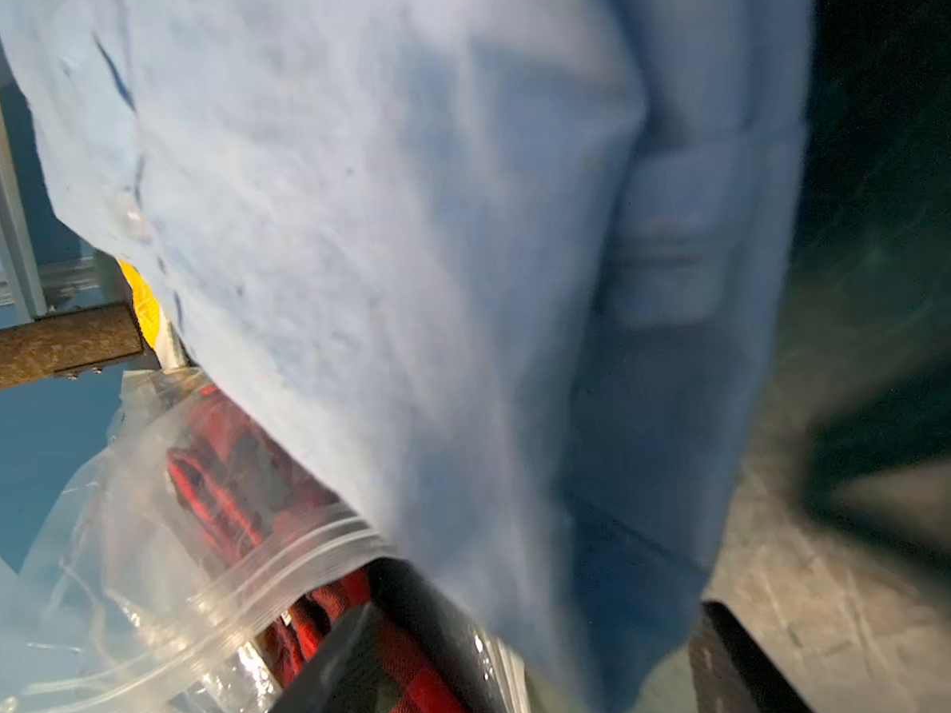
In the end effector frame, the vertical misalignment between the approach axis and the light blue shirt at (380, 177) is 8 cm up.
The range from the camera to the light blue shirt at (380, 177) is 6 cm.
